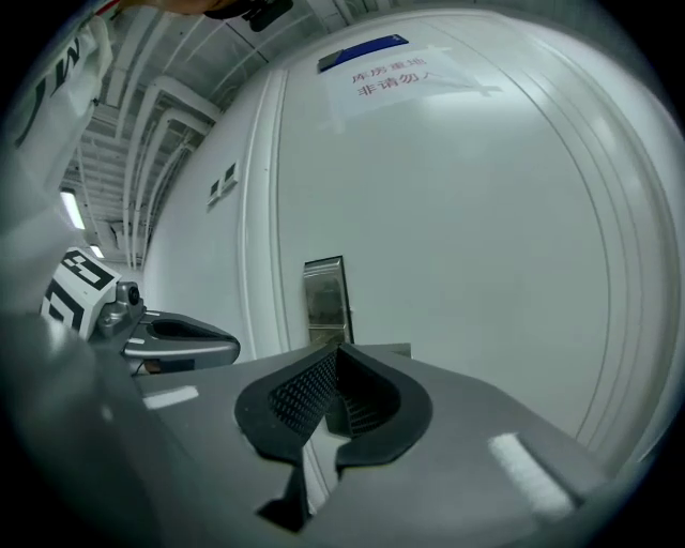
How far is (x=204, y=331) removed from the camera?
124 millimetres

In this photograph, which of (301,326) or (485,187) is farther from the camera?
(301,326)

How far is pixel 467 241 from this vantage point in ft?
0.560

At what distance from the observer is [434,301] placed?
185mm

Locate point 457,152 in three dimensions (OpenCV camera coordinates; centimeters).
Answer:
(16.4, -16.8, 17.2)

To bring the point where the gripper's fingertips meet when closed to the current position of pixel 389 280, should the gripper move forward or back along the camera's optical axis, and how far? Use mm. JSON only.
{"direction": "forward", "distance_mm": 104}

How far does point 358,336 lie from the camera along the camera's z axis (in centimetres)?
22.4

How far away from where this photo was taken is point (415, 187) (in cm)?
19.8

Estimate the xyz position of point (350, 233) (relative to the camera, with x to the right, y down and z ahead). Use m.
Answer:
(0.012, -0.054, 0.237)

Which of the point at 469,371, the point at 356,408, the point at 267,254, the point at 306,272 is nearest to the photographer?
the point at 356,408

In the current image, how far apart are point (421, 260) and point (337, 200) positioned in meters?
0.156

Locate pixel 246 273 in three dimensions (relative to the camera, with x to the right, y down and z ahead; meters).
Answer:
(-0.201, 0.008, 0.309)

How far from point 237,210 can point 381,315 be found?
0.433 m

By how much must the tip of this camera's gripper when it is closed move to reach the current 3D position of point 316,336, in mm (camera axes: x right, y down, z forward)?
(-34, 50, 131)

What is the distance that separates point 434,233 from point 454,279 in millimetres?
63

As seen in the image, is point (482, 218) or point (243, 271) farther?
point (243, 271)

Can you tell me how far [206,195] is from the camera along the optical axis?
50.4cm

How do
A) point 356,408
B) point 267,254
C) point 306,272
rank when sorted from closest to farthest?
point 356,408 → point 306,272 → point 267,254

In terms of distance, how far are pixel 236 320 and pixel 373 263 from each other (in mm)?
367

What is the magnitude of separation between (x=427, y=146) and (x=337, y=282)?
0.246 metres

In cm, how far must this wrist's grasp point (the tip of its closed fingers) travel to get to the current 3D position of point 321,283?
14.6

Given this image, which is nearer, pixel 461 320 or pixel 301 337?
pixel 461 320

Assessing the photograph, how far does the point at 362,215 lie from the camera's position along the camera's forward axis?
23.0 centimetres

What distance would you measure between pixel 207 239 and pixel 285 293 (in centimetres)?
43.3

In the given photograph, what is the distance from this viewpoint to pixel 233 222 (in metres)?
0.377

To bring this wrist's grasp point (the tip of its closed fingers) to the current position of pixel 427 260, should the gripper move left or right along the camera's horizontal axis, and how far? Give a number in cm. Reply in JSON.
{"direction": "right", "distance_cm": 11.4}

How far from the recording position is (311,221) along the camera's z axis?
267mm
